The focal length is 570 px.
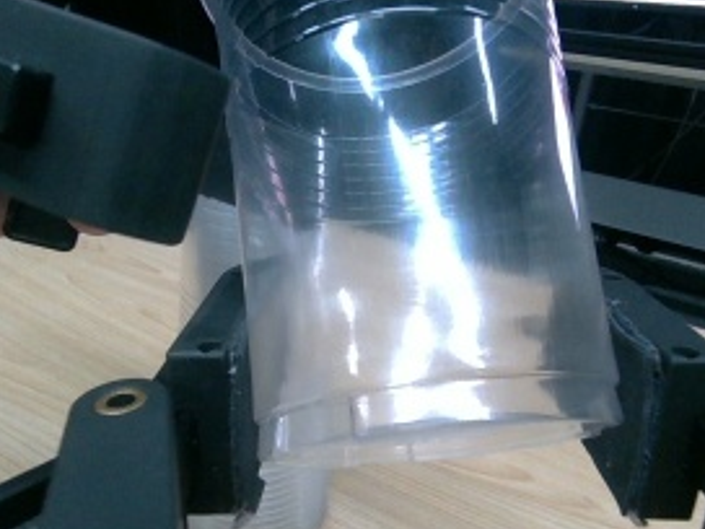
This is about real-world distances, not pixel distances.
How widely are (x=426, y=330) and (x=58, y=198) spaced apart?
0.046m

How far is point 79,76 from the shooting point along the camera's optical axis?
0.213 feet

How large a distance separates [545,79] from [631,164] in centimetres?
189.6

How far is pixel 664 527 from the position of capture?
0.957 ft

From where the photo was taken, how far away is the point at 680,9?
1.318 meters

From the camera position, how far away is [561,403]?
64 mm

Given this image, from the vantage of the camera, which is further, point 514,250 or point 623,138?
point 623,138

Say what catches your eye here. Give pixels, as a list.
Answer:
- clear cup (410, 226)

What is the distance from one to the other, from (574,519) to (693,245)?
1.549 meters

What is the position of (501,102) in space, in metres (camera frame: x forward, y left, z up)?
(0.070, -0.019, 0.020)

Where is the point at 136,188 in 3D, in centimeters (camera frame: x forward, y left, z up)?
(6.6, 2.5, 0.9)

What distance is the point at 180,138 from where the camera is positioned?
67mm

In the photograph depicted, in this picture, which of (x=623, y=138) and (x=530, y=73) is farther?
(x=623, y=138)

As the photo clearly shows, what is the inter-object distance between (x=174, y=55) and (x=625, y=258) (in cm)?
222.3

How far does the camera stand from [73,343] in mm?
399

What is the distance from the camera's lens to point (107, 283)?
0.477 metres

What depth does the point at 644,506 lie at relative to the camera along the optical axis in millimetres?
75

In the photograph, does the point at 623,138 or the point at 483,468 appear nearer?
the point at 483,468
